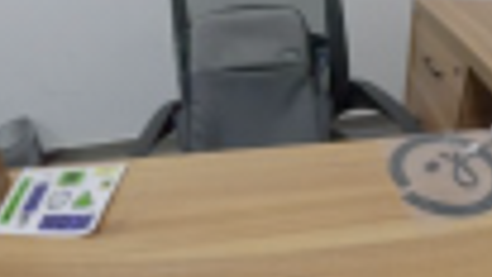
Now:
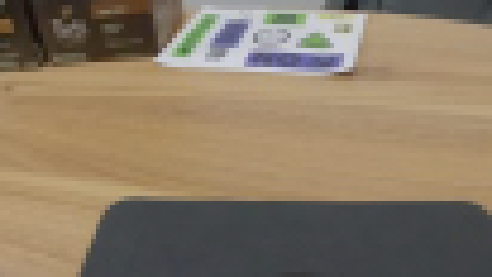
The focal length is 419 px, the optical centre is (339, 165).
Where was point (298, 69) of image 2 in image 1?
[66, 231]
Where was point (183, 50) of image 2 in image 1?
[6, 216]
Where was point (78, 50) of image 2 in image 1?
out of view
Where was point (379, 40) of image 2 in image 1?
[129, 191]
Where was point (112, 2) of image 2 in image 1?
out of view
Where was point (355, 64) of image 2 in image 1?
[98, 225]
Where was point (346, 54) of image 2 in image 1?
[94, 216]
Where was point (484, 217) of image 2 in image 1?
out of view
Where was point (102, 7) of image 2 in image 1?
out of view
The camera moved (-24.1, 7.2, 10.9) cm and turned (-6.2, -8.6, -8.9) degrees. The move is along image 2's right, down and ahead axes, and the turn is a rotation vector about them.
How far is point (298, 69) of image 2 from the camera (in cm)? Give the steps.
Match in image 1: (66, 231)
Lens distortion: too large to triangulate
Depth by eye: about 38.1 cm
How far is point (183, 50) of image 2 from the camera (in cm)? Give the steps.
Match in image 1: (6, 216)
Lens distortion: too large to triangulate
Depth by eye: about 40.4 cm
